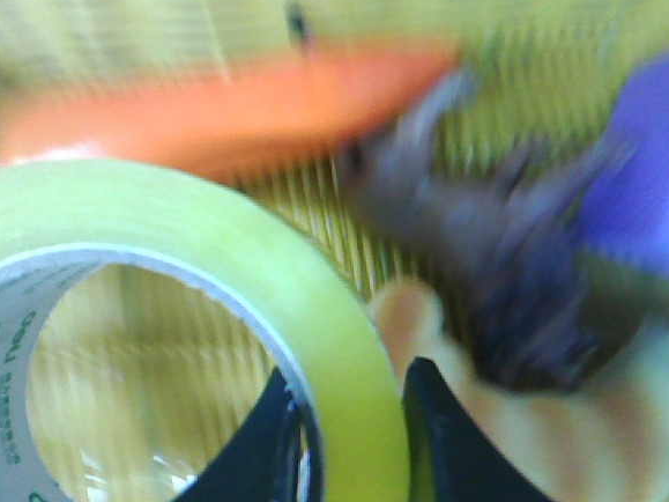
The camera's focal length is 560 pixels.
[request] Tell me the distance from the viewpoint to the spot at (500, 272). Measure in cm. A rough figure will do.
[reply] 18 cm
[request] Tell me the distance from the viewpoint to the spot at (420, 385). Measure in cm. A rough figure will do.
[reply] 10 cm
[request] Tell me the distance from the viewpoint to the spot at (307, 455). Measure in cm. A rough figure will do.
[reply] 10 cm
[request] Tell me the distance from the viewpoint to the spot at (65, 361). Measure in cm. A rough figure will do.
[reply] 20 cm
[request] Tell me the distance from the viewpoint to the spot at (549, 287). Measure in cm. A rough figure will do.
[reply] 18 cm
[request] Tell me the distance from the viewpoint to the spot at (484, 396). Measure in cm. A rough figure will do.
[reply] 18 cm
